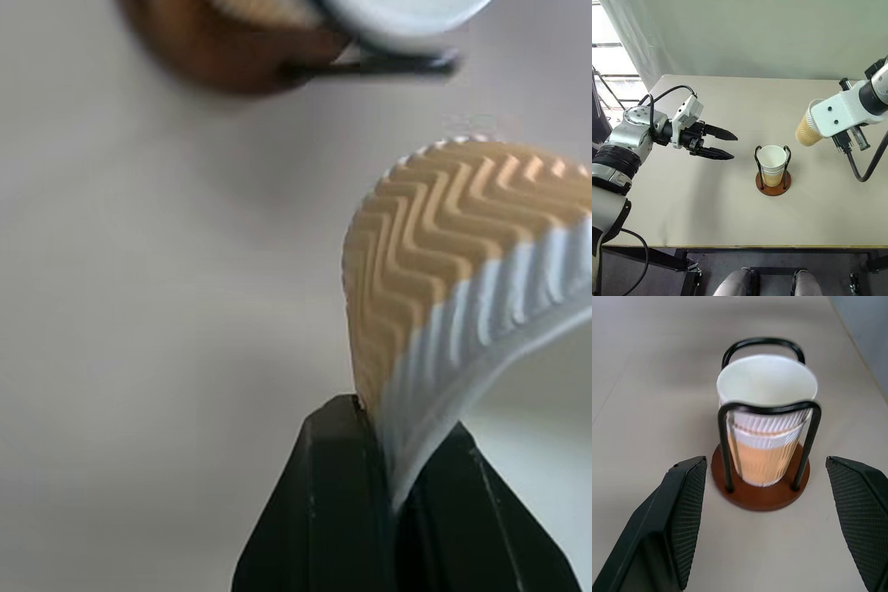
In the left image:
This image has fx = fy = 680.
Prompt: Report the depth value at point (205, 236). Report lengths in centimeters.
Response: Its depth is about 28.8 cm.

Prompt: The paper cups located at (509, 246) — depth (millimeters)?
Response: The camera is 69 mm from the paper cups located at (509, 246).

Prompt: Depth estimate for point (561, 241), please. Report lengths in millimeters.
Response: The depth is 66 mm.

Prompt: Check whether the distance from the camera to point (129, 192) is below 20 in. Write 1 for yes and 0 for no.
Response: 1

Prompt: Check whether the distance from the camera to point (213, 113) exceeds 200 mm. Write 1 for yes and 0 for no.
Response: 1

